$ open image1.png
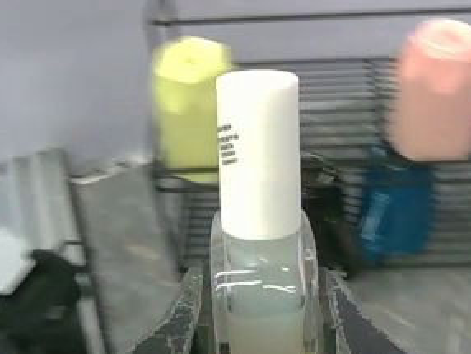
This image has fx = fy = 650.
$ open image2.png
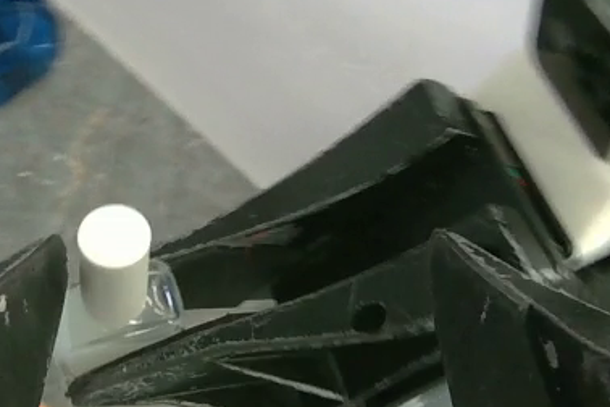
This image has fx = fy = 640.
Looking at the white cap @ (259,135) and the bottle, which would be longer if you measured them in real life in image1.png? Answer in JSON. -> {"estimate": "bottle"}
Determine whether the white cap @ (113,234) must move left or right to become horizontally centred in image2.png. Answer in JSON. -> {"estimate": "right"}
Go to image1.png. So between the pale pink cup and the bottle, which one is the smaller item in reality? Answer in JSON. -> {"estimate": "bottle"}
